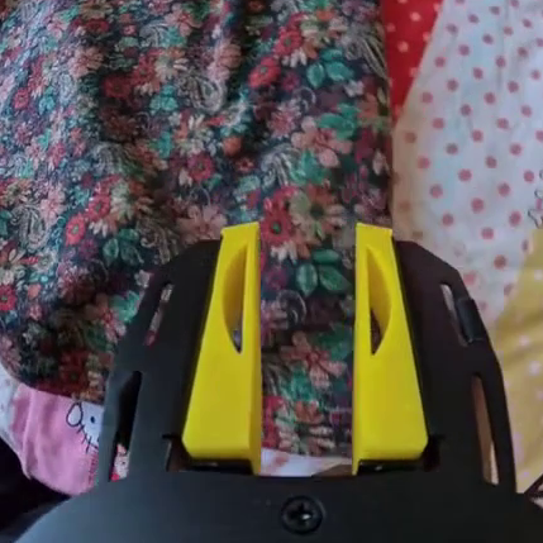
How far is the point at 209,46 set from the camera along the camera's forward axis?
217 millimetres

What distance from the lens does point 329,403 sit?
183 mm

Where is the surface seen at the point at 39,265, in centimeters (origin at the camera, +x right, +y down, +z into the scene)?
(-15.7, -0.1, 21.2)

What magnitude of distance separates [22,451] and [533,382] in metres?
0.383

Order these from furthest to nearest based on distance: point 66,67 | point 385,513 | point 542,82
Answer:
point 66,67 → point 542,82 → point 385,513

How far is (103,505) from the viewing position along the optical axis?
0.049m

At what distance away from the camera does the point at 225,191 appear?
0.676 ft

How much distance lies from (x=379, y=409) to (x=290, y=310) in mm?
117

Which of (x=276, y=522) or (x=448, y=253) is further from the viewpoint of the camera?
(x=448, y=253)

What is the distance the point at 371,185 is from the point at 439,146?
0.051m

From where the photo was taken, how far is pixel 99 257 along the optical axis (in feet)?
0.656

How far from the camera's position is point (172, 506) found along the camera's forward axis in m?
0.049

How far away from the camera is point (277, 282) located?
0.603ft

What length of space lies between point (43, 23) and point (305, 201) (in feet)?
0.996

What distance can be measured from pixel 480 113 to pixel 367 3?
9.5cm

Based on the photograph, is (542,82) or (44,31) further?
(44,31)

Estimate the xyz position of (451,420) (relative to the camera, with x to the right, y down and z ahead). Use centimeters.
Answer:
(3.5, 3.1, 6.2)

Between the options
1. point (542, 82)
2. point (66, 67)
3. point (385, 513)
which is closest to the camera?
point (385, 513)

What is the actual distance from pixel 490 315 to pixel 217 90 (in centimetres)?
21.7

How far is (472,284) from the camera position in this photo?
17.5 cm

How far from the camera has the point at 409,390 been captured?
0.223 ft

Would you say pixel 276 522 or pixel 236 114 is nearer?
pixel 276 522

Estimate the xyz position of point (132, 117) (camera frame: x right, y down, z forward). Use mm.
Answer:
(-101, -107, 225)
